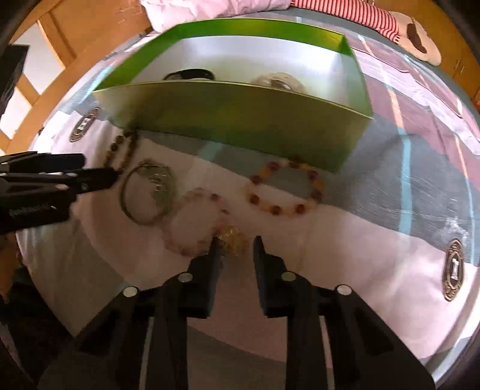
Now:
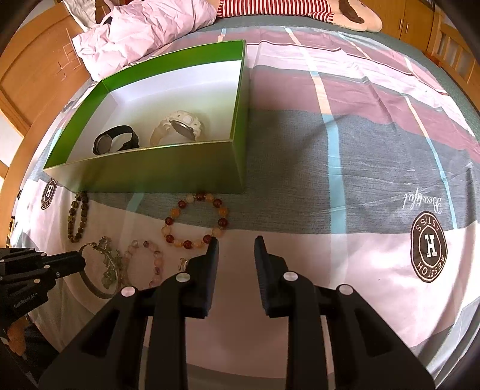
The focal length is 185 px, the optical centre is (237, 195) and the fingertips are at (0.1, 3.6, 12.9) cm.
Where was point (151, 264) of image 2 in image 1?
[211, 221]
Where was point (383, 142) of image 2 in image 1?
[438, 168]
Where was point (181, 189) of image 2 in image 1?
[272, 150]
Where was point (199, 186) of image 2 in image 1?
[294, 153]
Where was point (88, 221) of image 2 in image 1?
[133, 161]
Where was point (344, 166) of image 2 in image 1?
[413, 177]
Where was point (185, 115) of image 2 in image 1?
[292, 78]
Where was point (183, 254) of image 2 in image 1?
[263, 220]
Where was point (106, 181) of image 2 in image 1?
[172, 121]
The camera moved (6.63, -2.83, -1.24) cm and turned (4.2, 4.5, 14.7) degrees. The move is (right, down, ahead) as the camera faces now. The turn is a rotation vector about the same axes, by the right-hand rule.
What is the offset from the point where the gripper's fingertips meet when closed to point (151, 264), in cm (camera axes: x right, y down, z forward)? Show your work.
Same point in image 1: (211, 221)
Lens distortion: too large to triangulate
Depth by eye ≈ 15.3 cm
Right of the camera ≈ -8.1 cm
Down from the camera ≈ 6.5 cm
From the fingertips = (right, down, depth) - fingertips = (-8.1, 6.5, 15.3) - (0.1, 3.6, 12.9) = (-8.2, 2.9, 2.4) cm
If I closed now, would that point be between the fingertips? no
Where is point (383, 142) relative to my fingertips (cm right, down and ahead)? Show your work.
Same point in image 1: (438, 168)
Lens distortion: too large to triangulate
Depth by eye ≈ 17.3 cm
Right of the camera ≈ 18.7 cm
Down from the camera ≈ -6.8 cm
From the fingertips = (right, down, depth) - fingertips = (18.7, -6.8, 17.3) - (0.1, 3.6, 12.9) = (18.6, -10.4, 4.4) cm
If I closed now, would that point be between the fingertips? no
